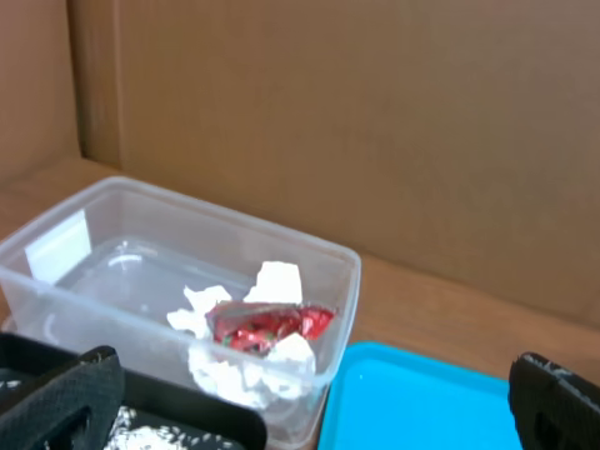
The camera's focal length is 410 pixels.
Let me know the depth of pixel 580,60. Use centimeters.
44.5 centimeters
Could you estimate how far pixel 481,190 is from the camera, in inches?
21.7 inches
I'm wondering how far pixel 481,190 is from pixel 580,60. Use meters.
0.189 meters
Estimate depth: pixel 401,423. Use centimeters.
40.8 centimeters
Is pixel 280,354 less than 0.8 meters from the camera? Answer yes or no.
Yes
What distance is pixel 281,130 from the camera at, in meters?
0.596 meters
